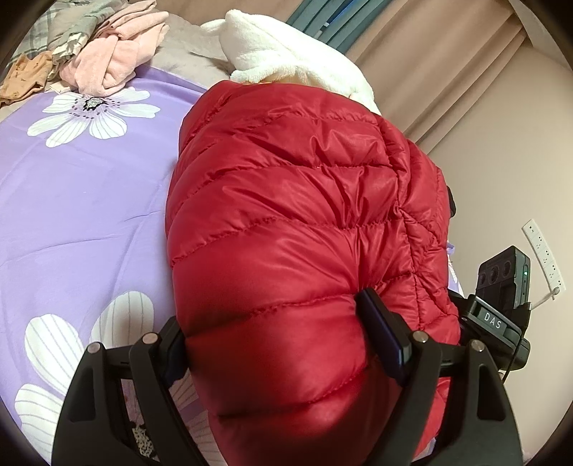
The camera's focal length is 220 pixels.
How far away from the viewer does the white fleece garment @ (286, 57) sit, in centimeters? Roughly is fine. 32 cm
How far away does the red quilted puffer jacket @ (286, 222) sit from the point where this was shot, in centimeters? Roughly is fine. 9 cm
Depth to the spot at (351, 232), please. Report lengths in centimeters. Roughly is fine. 11 cm
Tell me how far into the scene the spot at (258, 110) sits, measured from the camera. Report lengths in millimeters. 108 mm
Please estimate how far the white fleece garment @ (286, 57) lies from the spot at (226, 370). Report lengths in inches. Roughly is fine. 19 in
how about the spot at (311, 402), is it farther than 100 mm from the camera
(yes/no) no
